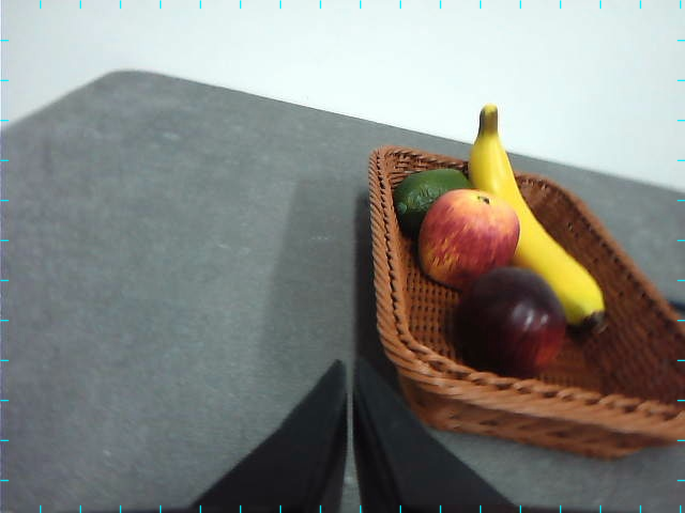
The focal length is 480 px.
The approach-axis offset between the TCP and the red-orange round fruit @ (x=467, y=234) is 20.9 cm.
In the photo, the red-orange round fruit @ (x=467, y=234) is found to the right of the gripper.
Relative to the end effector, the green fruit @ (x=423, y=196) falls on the right.
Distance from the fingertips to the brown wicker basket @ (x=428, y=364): 10.2 cm.
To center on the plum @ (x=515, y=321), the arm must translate right.
